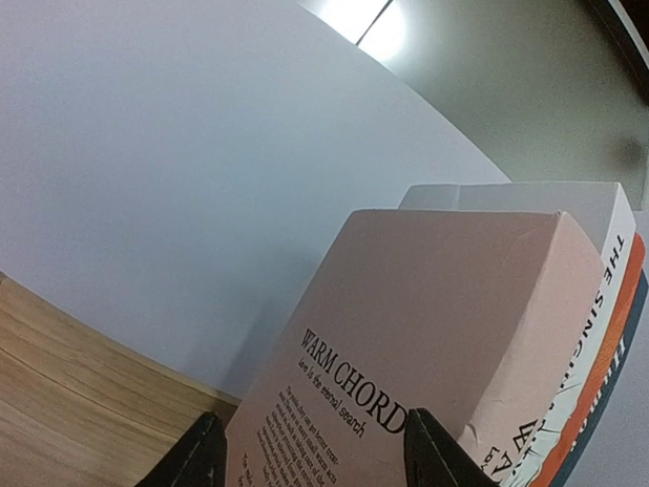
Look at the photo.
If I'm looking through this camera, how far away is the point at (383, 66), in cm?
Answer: 48.7 centimetres
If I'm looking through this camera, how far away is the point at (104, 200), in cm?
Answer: 35.9 centimetres
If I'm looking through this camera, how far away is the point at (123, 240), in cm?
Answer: 37.0 centimetres
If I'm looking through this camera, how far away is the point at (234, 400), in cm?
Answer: 26.5 centimetres
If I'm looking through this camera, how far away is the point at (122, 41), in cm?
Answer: 34.9 centimetres
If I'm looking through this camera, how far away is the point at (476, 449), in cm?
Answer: 9.5 centimetres
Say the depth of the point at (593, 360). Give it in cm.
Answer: 13.6 centimetres
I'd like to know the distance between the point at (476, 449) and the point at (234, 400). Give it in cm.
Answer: 21.7 centimetres
